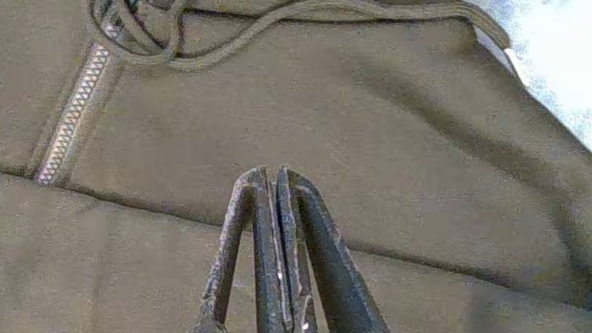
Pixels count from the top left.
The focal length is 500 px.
### Find the distance between the spot at (x=208, y=149) and the camera.
a: 0.480 m
b: 0.230 m
b

### does the camera sit more than 0.12 m from the spot at (x=2, y=310)
a: No
b: Yes
b

### What's the depth of the spot at (x=103, y=194) in this frame?
a: 0.379 m
b: 0.237 m
c: 0.093 m
d: 0.149 m
b

### How far does the camera sit from the spot at (x=72, y=3)?
a: 0.332 m
b: 0.468 m
c: 0.660 m
d: 0.236 m
d

### The spot at (x=254, y=148) — depth?
a: 0.505 m
b: 0.232 m
c: 1.099 m
b

### How much is the distance from the spot at (x=208, y=149) to the spot at (x=555, y=217)?
a: 0.085 m
b: 0.151 m
c: 0.270 m
b

### From the camera, how far is the spot at (x=555, y=217)?
a: 0.432 m
b: 0.108 m
c: 0.216 m
c

### Depth to the spot at (x=427, y=80), please.
a: 0.213 m
b: 0.129 m
a

